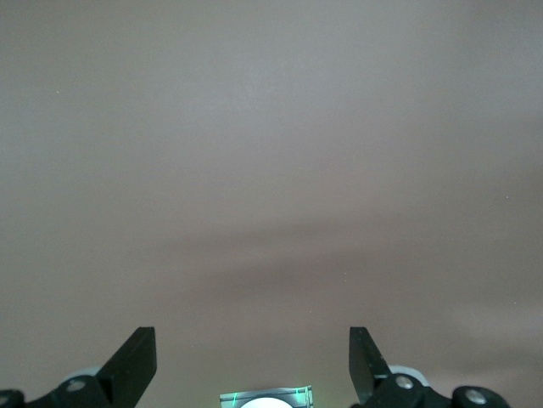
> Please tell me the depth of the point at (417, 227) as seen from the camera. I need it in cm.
It's 62.9 centimeters away.
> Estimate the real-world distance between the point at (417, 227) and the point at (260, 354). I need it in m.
Close to 0.404 meters.
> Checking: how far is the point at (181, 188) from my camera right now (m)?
0.606 meters.
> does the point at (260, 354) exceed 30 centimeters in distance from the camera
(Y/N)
Y
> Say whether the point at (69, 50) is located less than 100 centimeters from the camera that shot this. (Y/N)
Y
